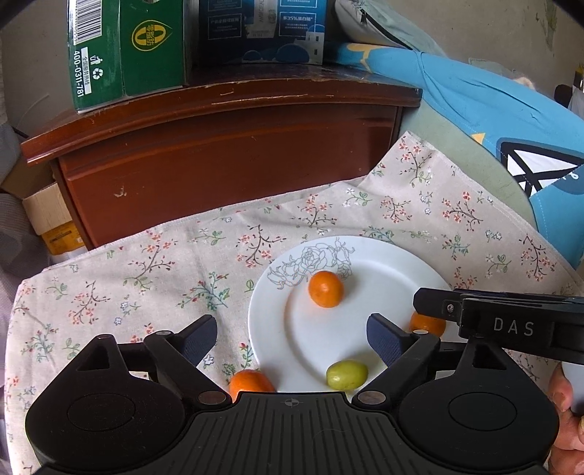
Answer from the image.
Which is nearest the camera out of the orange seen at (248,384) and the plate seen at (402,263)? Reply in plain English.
When the orange seen at (248,384) and the plate seen at (402,263) are compared by distance to the camera, the closer is the orange.
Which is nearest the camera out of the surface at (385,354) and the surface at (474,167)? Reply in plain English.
When the surface at (385,354) and the surface at (474,167) are compared by distance to the camera, the closer is the surface at (385,354).
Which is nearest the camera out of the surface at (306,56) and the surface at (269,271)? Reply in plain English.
When the surface at (306,56) and the surface at (269,271) are compared by distance to the camera, the closer is the surface at (269,271).
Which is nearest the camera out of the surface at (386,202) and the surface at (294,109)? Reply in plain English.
When the surface at (386,202) and the surface at (294,109) are compared by distance to the camera, the closer is the surface at (294,109).
